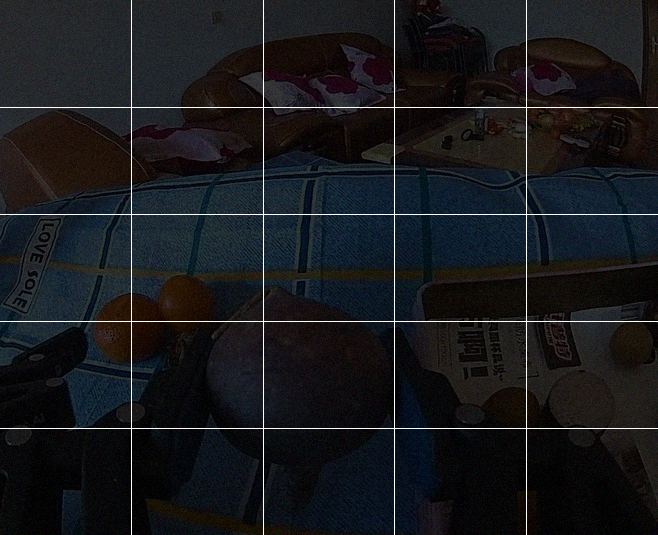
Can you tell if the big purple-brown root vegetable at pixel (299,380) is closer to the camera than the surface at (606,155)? Yes.
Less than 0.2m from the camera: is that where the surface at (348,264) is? No.
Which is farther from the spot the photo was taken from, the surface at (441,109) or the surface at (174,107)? surface at (441,109)
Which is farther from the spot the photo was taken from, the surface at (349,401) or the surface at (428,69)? surface at (428,69)
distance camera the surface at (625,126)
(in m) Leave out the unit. 2.14
